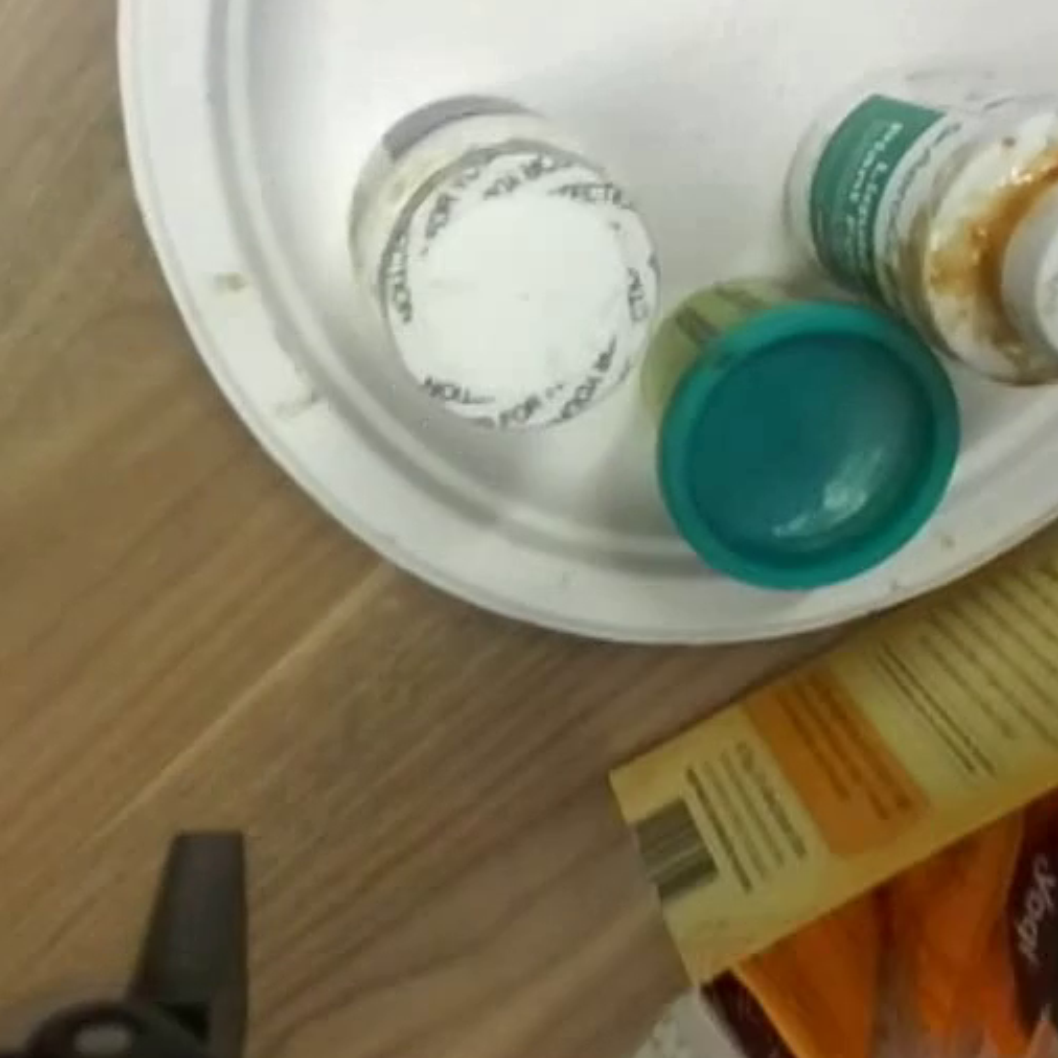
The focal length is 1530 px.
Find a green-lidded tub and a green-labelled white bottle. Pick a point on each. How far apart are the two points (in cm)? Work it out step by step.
Green-lidded tub: at (810, 446), depth: about 26.5 cm
Green-labelled white bottle: at (875, 178), depth: about 25.1 cm
Offset across the image: about 4.2 cm
Depth offset = 26.5 - 25.1 = 1.4 cm
Distance = sqrt(offset across the image^2 + depth offset^2) = sqrt(4.2^2 + 1.4^2) = 4.4 cm
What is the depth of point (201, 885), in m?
0.14
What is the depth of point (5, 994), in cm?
37.1
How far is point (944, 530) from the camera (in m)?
0.31
